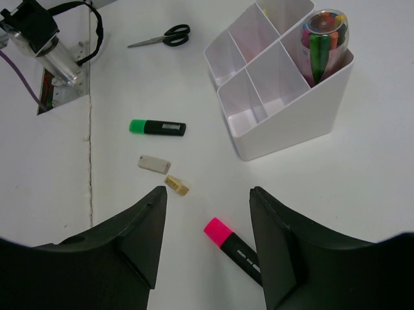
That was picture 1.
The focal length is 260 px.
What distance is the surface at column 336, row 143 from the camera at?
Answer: About 36 centimeters
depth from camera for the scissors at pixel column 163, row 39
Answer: About 57 centimeters
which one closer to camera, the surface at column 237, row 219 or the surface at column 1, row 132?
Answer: The surface at column 237, row 219
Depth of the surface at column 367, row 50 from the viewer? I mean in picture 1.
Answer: About 42 centimeters
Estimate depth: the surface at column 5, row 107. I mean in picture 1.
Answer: About 60 centimeters
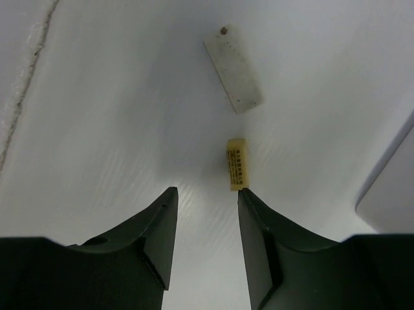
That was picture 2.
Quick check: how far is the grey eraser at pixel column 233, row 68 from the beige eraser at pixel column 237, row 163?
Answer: About 6 centimeters
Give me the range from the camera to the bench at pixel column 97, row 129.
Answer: About 18 centimeters
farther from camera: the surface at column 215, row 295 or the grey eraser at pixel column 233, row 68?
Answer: The surface at column 215, row 295
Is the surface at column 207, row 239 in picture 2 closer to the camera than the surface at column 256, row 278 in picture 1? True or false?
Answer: True
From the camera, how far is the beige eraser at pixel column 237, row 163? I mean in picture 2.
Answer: About 17 centimeters
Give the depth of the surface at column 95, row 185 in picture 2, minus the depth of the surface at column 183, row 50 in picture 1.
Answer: -36 centimeters
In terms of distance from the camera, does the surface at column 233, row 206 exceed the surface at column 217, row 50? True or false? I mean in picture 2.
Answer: True
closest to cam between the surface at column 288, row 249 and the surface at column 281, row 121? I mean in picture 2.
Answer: The surface at column 288, row 249
